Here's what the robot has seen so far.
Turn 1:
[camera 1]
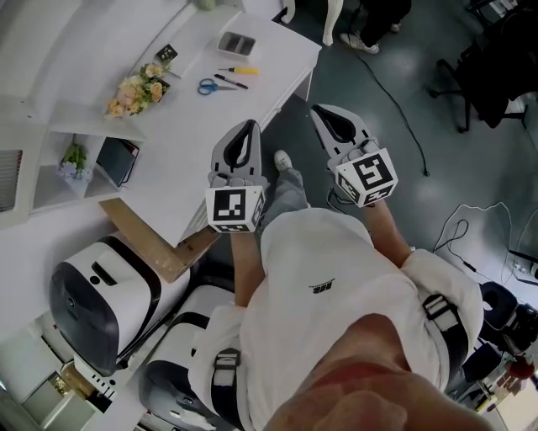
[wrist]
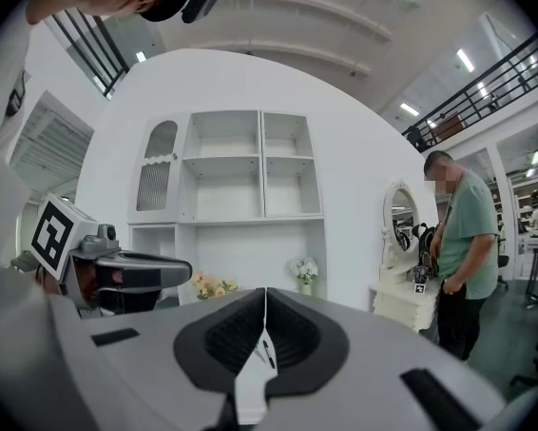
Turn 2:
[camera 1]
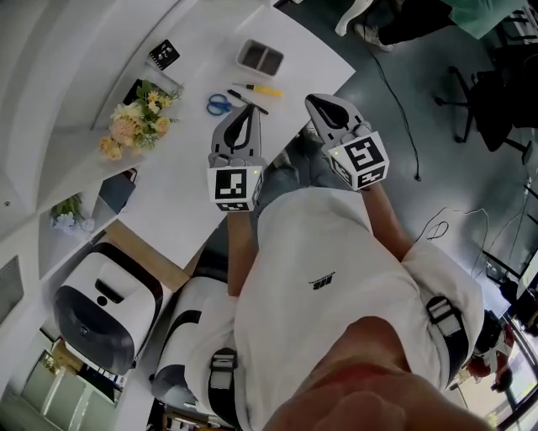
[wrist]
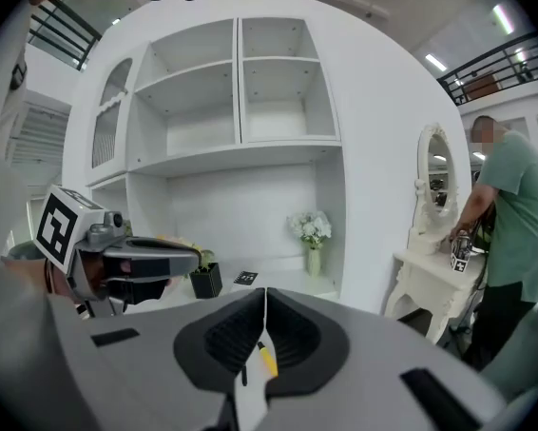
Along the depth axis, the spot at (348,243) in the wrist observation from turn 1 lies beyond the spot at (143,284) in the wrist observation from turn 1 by 84.5 centimetres.
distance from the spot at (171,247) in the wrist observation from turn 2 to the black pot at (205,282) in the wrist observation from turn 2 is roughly 39.6 centimetres
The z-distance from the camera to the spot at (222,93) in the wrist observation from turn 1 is 97.3 centimetres.
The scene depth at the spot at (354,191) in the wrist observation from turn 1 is 102.6 centimetres.
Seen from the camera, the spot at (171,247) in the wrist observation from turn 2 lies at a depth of 15.7 centimetres.
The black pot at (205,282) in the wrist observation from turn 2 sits 47.6 centimetres from the camera.
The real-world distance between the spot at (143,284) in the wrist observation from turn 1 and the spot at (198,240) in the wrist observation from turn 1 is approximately 79.1 centimetres.
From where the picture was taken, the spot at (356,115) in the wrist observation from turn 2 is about 59.4 centimetres away.
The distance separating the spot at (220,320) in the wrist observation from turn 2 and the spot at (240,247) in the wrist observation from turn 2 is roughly 62.9 centimetres.
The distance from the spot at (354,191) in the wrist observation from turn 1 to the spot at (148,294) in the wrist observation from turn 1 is 124.9 centimetres.
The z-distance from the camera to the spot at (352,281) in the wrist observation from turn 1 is 92.2 centimetres.
